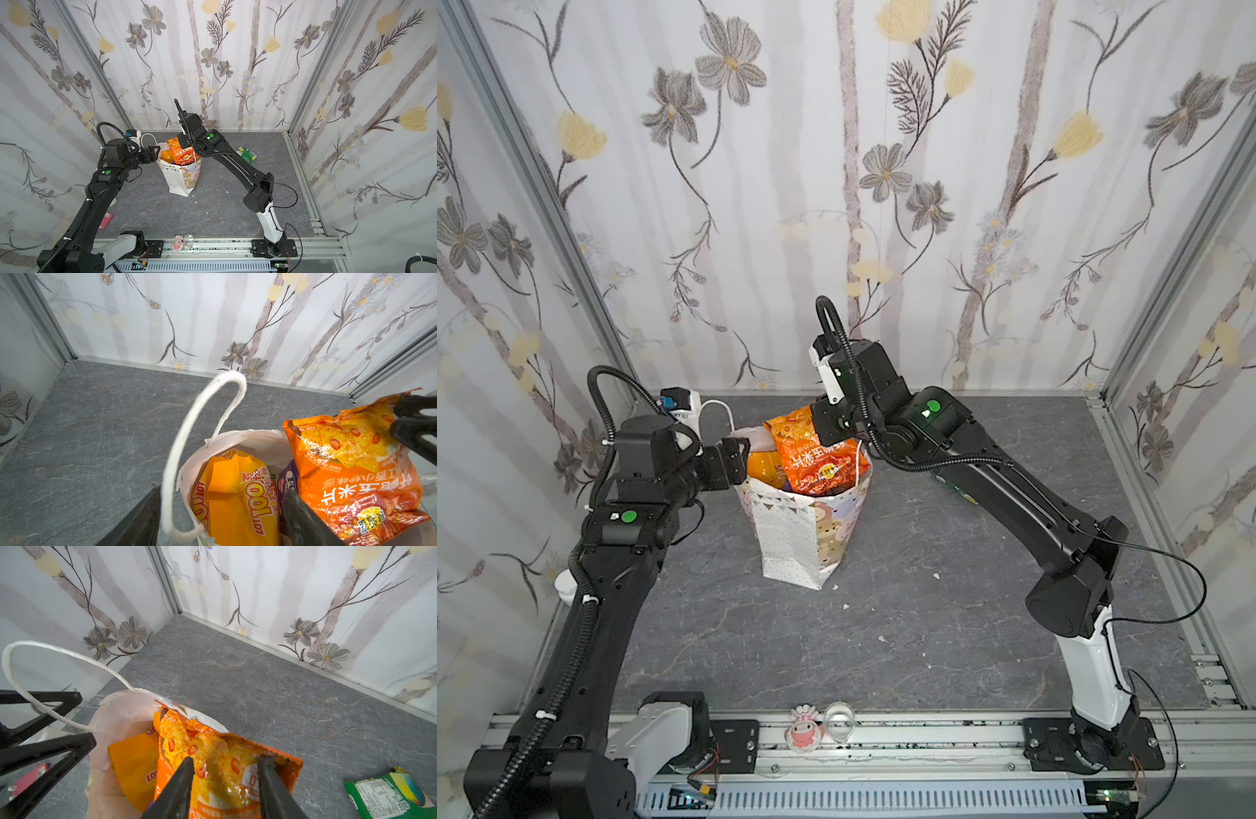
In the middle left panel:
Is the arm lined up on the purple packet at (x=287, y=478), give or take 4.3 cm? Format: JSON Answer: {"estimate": false}
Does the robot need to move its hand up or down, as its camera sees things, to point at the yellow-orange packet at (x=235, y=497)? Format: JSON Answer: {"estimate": "down"}
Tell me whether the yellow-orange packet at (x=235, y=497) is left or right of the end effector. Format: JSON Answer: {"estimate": "right"}
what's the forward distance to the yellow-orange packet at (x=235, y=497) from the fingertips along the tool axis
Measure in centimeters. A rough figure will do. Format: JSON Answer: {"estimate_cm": 7}
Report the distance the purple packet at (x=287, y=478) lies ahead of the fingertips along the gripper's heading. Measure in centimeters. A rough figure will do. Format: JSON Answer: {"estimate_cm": 6}
